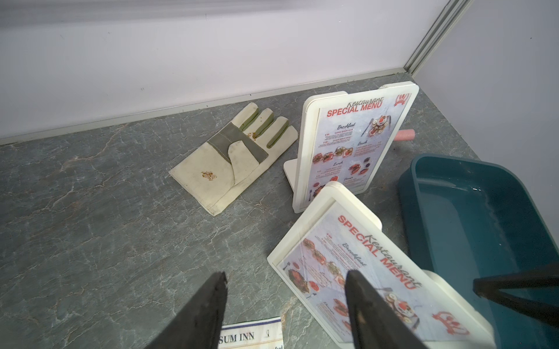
Camera distance of point (367,327), in cm? Roughly is fine. Say it as you would aloud.
Seven centimetres

How far would I have to move to get from point (319,138) to point (227,218) in a straight line, in cm? Roughly is fine. Say it as you would aloud.
Twenty-two centimetres

I want to know how far point (367,327) is from point (240,330). Answer in cm. Roughly is fine. Say it as you would aloud.
Twenty-nine centimetres

please estimate depth for point (370,99)
Answer in cm. Roughly is fine. Say it as you would aloud.
Twenty-five centimetres

How far does point (227,218) lie from the point of view of this shot, in cm? Roughly is fine. Say it as you would aloud.
Thirty-six centimetres

